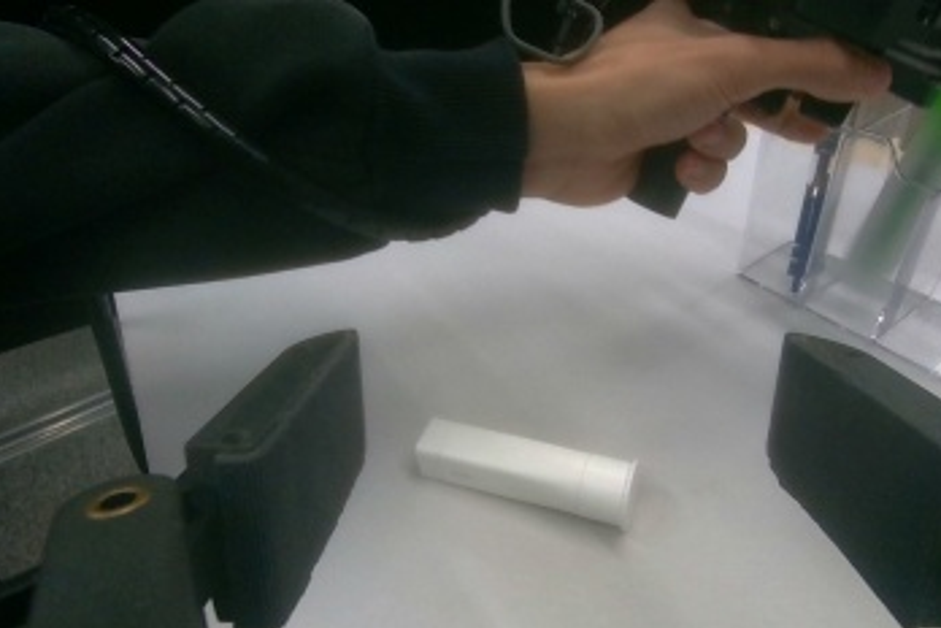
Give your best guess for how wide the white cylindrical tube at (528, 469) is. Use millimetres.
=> 23 millimetres
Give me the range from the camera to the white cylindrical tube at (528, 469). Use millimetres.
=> 225 millimetres
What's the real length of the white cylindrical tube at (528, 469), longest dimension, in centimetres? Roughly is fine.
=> 9 centimetres
